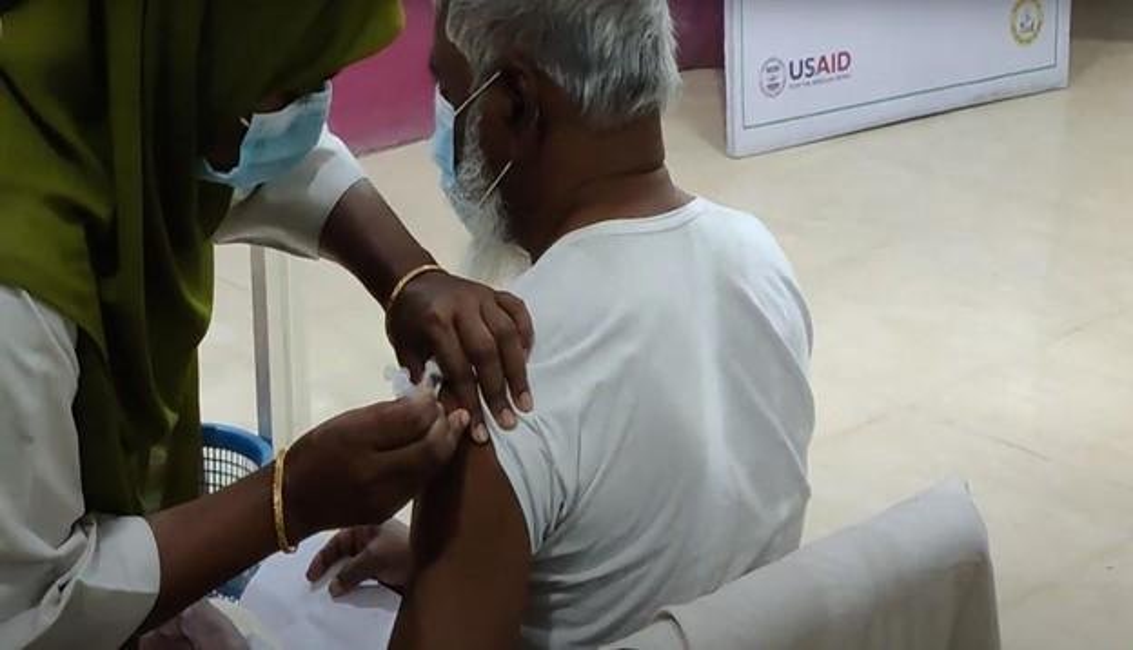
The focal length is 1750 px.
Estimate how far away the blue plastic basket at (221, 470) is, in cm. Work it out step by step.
Edge pixels: (236, 425), (236, 600)
Physical size: about 24.5 cm
Apparent size = 600 - 425 = 175 px
Distance from the camera = focal length * physical size / apparent size = 1750 * 24.5 / 175 = 245.0 cm
